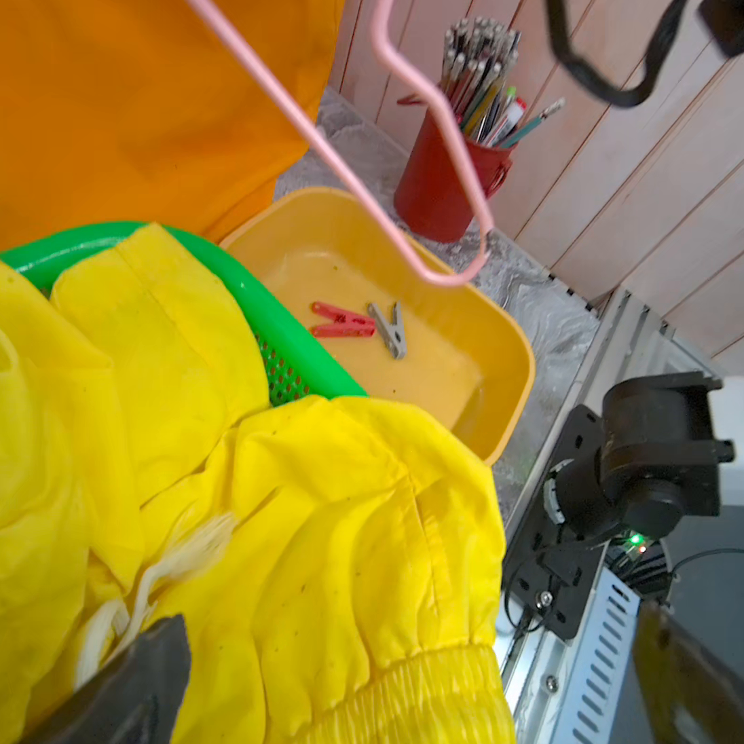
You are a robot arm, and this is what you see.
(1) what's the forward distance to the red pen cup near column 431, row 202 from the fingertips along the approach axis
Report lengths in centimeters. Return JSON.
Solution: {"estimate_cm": 43.2}
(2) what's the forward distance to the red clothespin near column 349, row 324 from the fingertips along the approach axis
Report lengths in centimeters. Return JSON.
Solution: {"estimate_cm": 30.3}
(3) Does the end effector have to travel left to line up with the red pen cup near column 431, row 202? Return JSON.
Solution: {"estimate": false}
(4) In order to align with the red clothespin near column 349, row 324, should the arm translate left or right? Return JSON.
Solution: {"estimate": "left"}
